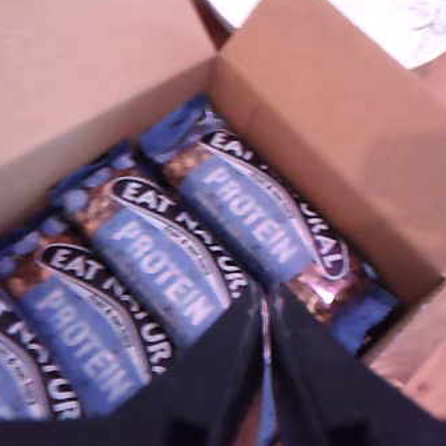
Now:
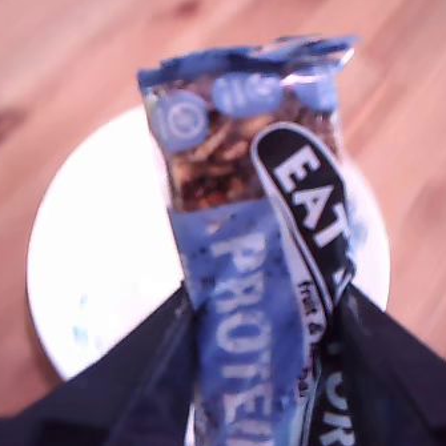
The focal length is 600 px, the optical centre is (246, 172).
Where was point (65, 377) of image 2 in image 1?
[213, 4]
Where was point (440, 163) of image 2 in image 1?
out of view
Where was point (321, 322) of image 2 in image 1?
moved
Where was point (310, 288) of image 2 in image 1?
moved
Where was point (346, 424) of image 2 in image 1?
moved
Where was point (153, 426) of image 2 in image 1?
on the gripper
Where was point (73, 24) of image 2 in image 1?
out of view
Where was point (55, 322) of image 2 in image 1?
out of view
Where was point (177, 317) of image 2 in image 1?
on the gripper
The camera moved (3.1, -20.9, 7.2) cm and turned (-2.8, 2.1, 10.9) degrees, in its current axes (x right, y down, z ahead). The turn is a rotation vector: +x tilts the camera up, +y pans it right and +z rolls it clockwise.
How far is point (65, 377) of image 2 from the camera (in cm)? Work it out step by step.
In image 1: (213, 4)
Lens distortion: small
Without the rotation = (213, 4) rotated by (2.8, -2.1, -10.9) degrees = (156, -17)
Disparity in y = -17 − 377 = -394 px
Pixels from centre = -17 − 172 = -189 px
Depth = (focal length × move down − pixels from centre × move ahead) ÷ disparity = (600 × (-20.9) − (-189) × 7.2) ÷ (-394) = (-12540 − (-1360.8)) ÷ (-394) = -11179.2 ÷ (-394) = 28.4 cm
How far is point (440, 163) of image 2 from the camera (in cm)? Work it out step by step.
In image 1: out of view, so can't triangulate
Depth ≈ 41.5 cm
